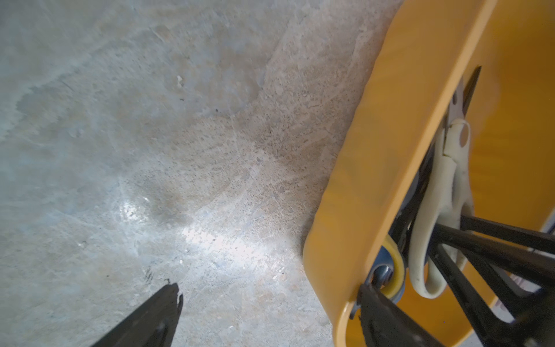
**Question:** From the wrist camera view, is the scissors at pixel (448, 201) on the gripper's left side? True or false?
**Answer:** False.

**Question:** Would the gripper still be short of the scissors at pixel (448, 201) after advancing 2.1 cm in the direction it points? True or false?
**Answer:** True.

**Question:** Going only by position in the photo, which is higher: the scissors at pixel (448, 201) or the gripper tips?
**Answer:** The scissors at pixel (448, 201).

